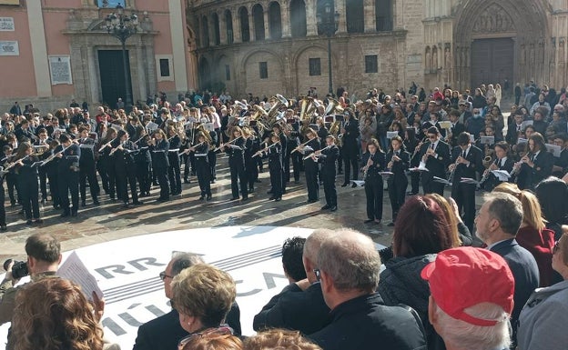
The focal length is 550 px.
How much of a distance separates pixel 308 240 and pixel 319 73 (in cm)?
3459

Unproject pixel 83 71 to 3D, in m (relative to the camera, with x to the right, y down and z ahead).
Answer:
(-10.93, -5.65, 29.95)

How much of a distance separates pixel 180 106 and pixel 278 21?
2165 centimetres

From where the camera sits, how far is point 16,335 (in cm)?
272

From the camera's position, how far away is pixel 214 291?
3086mm

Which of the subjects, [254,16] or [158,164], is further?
[254,16]

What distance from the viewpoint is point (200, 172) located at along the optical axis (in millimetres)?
13516

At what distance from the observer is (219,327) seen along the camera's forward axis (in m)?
3.03

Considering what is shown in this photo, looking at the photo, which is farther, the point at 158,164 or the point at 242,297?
the point at 158,164

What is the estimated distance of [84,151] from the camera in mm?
13398

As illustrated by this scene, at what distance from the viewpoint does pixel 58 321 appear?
2721 mm

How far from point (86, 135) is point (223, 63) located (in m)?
29.4

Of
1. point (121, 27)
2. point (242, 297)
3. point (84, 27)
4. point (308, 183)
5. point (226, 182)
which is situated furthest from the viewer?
point (84, 27)

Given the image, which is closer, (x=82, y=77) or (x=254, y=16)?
(x=82, y=77)

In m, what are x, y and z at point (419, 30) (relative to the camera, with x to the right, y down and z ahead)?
(8.40, -9.00, 34.19)

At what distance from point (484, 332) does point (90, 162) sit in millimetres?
12310

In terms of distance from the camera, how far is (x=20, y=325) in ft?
8.88

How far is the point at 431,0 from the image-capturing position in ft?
108

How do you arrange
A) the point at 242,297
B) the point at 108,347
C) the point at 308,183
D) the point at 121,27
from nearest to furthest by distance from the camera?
the point at 108,347, the point at 242,297, the point at 308,183, the point at 121,27

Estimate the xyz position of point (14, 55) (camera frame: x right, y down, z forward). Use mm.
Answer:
(-13588, -6049, 27688)

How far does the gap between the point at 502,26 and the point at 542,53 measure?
3.03 m

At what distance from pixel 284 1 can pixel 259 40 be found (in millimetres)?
3390

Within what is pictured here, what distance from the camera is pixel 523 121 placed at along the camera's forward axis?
13.3 meters
